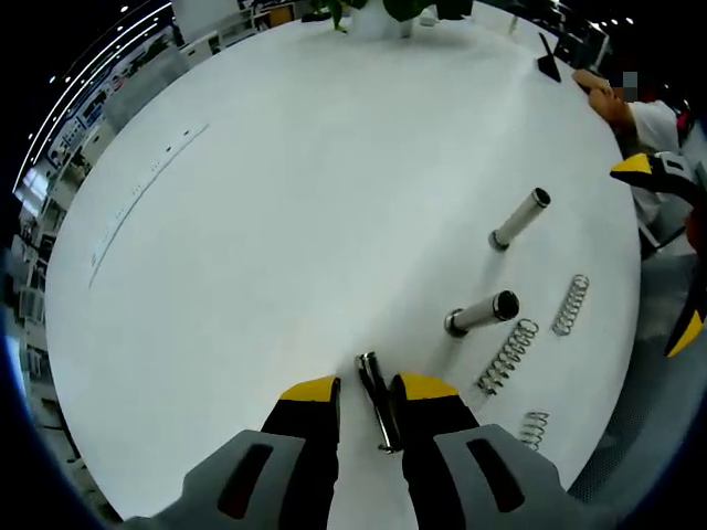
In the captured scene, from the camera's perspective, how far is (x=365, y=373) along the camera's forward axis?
4.97 inches

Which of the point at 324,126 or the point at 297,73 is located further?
the point at 297,73

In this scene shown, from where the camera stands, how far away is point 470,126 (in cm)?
20.6

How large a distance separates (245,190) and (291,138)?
0.072 m

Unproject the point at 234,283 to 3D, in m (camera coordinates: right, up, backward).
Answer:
(-0.095, -0.011, -0.155)

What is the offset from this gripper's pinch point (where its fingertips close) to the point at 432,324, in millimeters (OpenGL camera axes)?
(40, 23, -27)

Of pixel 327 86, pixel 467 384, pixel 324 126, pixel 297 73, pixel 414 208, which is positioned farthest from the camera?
pixel 297 73

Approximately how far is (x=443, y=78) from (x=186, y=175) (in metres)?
0.369

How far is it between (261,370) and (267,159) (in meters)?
0.182

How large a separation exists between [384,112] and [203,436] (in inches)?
13.72

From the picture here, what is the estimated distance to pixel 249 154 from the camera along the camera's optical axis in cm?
19.8

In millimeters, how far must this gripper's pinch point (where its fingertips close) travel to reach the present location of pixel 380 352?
24

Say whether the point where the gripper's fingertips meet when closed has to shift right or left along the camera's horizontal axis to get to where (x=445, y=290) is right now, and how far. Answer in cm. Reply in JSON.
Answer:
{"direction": "right", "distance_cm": 5.1}

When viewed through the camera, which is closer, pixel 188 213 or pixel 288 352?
pixel 288 352

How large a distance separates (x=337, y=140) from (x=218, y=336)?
0.196 m

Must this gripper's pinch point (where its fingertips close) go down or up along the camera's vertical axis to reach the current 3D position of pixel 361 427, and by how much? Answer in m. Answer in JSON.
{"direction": "down", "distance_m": 0.041}

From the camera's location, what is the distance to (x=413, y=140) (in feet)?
0.642

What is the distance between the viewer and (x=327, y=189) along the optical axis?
0.584ft

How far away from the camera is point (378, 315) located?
0.146 m

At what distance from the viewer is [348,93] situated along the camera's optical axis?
0.230 meters

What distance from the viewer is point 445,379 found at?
0.131 meters

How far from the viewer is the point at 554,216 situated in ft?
0.551

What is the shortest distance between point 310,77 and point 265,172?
202 millimetres

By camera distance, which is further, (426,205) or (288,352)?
(426,205)

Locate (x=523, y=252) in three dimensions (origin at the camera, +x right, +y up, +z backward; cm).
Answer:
(12.7, 1.3, -15.7)

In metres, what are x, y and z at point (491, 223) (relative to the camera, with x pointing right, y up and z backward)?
(0.101, 0.035, -0.165)

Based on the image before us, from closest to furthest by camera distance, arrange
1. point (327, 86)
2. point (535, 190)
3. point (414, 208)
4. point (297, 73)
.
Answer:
point (535, 190) < point (414, 208) < point (327, 86) < point (297, 73)
